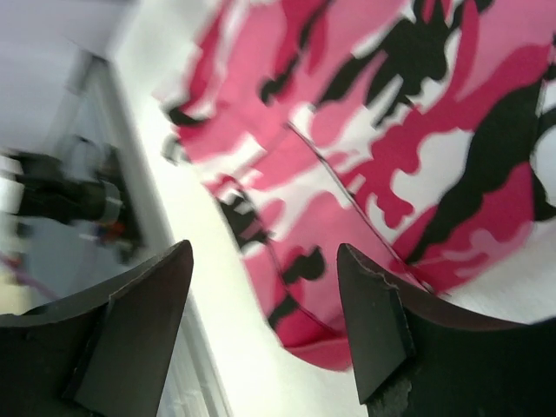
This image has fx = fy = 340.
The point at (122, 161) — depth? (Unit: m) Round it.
0.55 m
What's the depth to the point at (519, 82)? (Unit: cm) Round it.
18 cm
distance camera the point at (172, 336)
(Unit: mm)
125 mm
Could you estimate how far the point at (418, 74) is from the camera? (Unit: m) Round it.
0.22 m
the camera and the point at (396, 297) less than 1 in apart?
no
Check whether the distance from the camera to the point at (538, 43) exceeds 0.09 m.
yes
